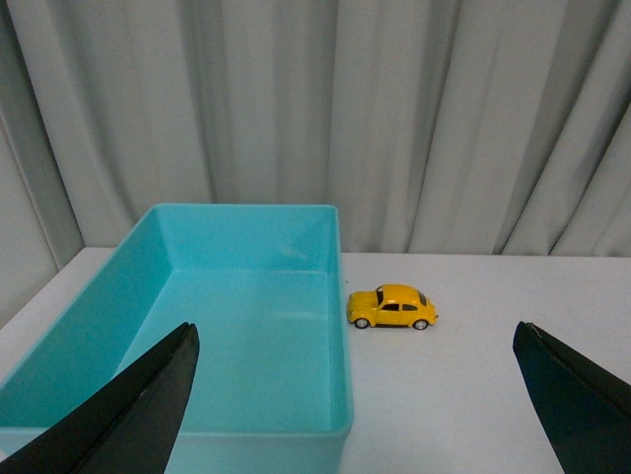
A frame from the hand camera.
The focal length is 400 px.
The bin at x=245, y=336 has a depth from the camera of 44.9 centimetres.
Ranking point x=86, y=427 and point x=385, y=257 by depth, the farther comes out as point x=385, y=257.
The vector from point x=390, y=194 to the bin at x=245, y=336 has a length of 27.3 centimetres.
